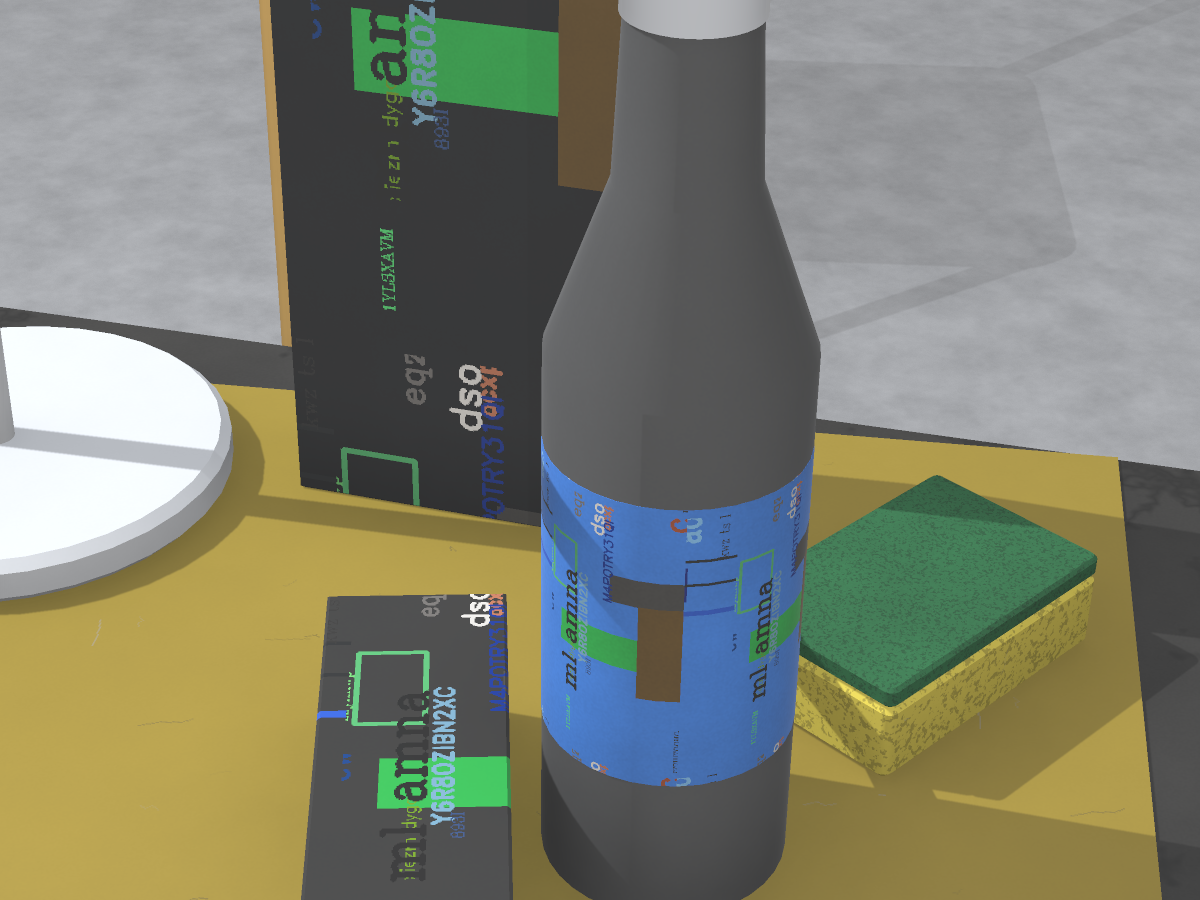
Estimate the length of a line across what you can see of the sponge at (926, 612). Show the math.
Actual size ≈ 6.3 cm
Opposite edges: (861, 518), (990, 703)
Size in pixels = sqrt((990 - 861)^2 + (703 - 518)^2) = 226 px
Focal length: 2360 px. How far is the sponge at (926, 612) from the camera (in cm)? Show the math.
Distance from the camera = focal length * actual size / size in pixels = 2360 * 6.3 / 226 = 65.8 cm
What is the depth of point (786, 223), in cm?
254.0
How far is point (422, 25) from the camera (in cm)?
61.8
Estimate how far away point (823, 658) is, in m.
0.60
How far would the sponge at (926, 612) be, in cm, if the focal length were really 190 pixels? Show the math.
Distance from the camera = focal length * actual size / size in pixels = 190 * 6.3 / 226 = 5.3 cm
